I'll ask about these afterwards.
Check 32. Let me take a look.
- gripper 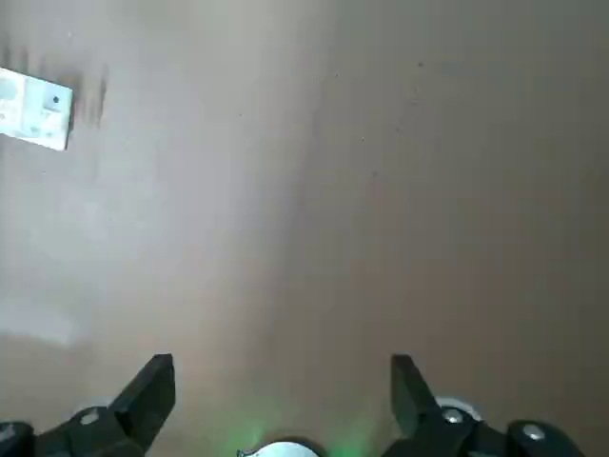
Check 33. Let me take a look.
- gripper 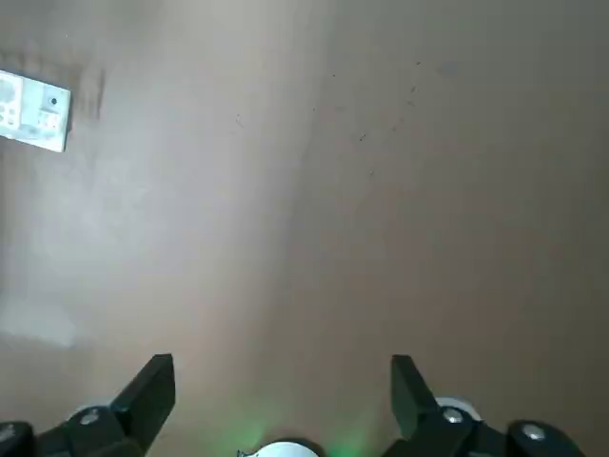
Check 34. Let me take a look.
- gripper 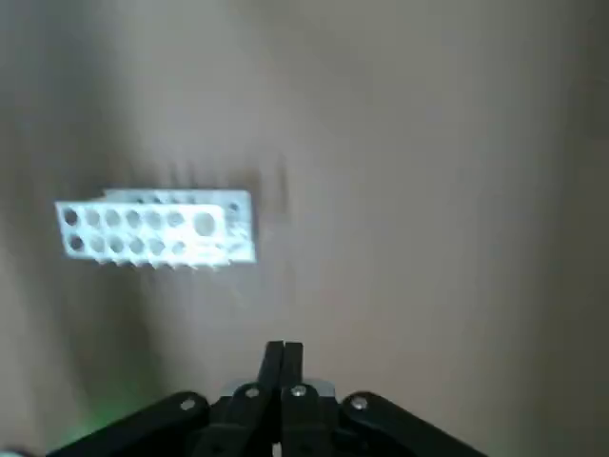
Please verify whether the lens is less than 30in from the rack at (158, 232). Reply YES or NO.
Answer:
YES.
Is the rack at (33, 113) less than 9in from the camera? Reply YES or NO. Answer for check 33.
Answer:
NO.
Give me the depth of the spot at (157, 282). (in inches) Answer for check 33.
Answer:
~24.5in.
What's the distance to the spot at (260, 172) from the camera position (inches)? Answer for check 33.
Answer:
~22.7in.
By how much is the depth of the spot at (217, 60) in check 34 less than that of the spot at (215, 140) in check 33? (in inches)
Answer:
4.5in.
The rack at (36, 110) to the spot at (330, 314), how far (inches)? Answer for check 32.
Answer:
~22.6in.
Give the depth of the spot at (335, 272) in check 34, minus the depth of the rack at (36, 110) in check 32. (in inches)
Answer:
-3.0in.
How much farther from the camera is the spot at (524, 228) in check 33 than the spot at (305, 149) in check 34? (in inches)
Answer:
3.8in.
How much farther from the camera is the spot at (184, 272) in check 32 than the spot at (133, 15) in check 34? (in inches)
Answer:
6.0in.
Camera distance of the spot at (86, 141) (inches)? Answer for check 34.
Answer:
~20.7in.
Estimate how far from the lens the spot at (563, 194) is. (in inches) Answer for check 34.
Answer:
~16.5in.
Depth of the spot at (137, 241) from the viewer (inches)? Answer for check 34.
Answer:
~17.4in.
